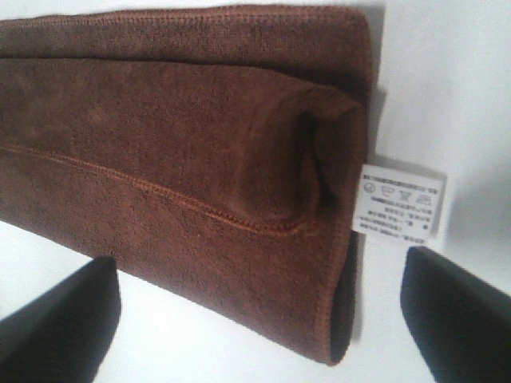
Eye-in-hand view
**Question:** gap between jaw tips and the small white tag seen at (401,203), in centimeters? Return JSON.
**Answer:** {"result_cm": 6.4}

